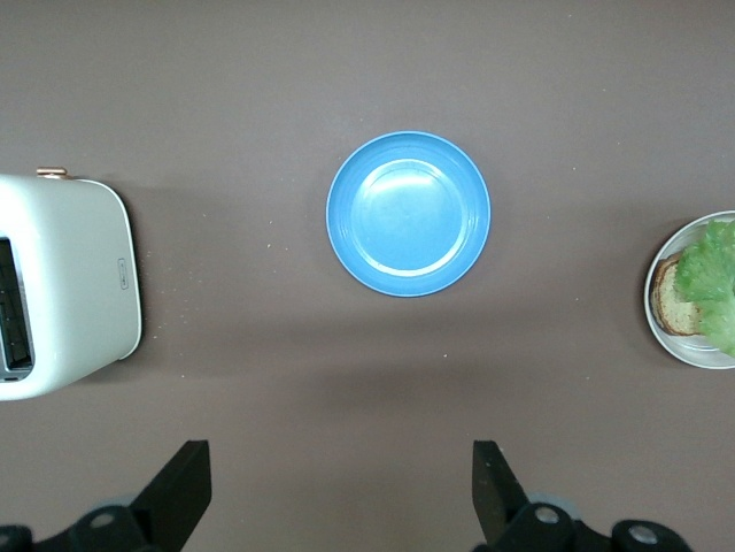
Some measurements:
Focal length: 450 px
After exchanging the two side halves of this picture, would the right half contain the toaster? Yes.
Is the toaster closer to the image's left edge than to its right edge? Yes.
